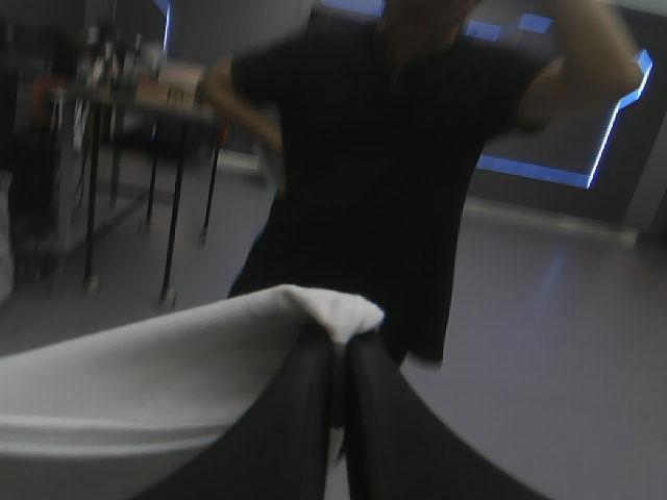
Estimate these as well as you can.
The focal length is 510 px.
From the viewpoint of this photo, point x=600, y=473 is 195.7 centimeters away.
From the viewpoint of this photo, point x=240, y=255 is 381.8 centimeters away.
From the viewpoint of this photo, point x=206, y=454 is 6.9 centimeters away.
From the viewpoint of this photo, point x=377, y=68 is 70.0 centimeters away.
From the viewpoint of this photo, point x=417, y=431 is 7.6 centimeters away.
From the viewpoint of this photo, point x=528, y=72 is 67.4 centimeters away.
